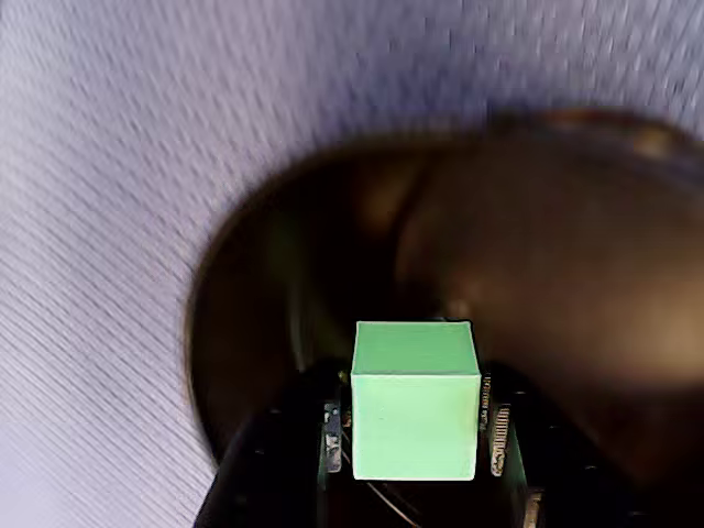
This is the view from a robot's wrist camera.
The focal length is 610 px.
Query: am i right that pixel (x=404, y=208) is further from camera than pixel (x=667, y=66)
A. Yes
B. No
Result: A
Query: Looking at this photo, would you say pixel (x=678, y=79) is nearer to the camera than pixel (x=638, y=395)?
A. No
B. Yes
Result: B
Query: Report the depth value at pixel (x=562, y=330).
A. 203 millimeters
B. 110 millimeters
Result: A
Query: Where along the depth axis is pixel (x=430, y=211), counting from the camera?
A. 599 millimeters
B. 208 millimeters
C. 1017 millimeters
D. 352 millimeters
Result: B
